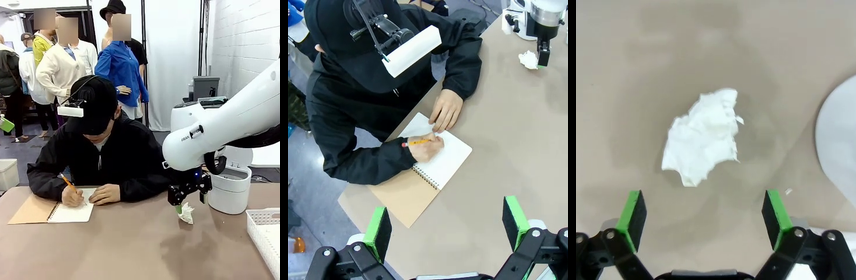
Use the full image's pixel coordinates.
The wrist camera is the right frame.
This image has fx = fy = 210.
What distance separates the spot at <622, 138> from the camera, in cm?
17.9 cm.
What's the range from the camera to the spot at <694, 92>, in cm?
17.2 cm.
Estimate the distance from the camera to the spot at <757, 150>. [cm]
20.1 cm.
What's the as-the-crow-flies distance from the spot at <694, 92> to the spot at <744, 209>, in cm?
14.1 cm.
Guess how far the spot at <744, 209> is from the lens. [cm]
23.1 cm.
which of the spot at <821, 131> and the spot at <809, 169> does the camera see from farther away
The spot at <809, 169>.
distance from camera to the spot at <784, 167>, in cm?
21.4 cm.
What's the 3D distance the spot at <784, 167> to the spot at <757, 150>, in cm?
4.0 cm.
